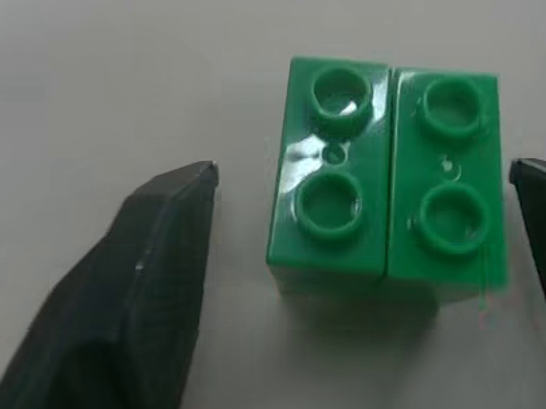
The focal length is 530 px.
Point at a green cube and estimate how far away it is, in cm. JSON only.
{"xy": [329, 217], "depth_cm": 8.2}
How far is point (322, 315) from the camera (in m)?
0.096
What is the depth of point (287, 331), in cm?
9.5
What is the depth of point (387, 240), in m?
0.081
